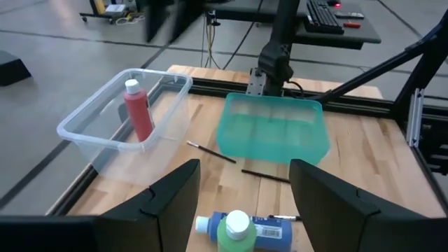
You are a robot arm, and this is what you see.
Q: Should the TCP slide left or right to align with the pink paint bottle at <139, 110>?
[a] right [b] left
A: b
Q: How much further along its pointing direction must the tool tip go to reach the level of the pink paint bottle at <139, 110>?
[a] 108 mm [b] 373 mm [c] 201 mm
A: b
